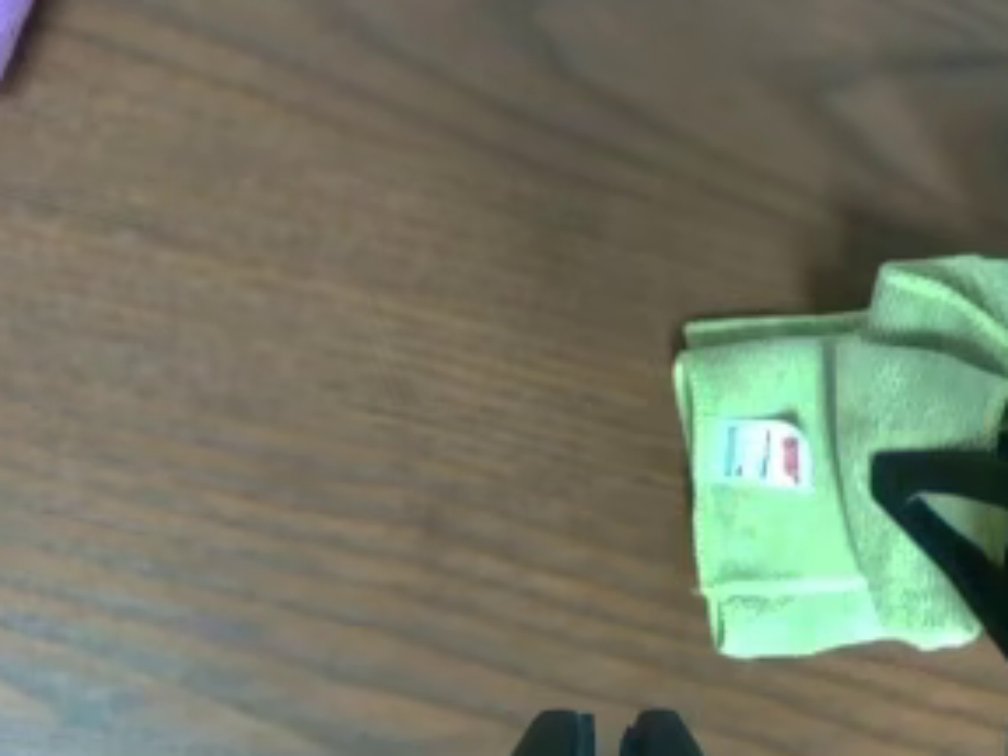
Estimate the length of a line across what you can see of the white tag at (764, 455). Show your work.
Physical size ~ 2.8 cm
Edges: (719, 455), (806, 455)
Apparent size = 806 - 719 = 87 px
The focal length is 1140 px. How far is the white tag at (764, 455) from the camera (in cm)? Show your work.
Depth = focal length * physical size / apparent size = 1140 * 2.8 / 87 = 36.7 cm
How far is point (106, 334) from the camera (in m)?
0.342
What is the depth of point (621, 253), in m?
0.392
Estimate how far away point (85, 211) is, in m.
0.346
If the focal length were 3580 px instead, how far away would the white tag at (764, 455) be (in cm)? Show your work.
Depth = focal length * physical size / apparent size = 3580 * 2.8 / 87 = 115.2 cm
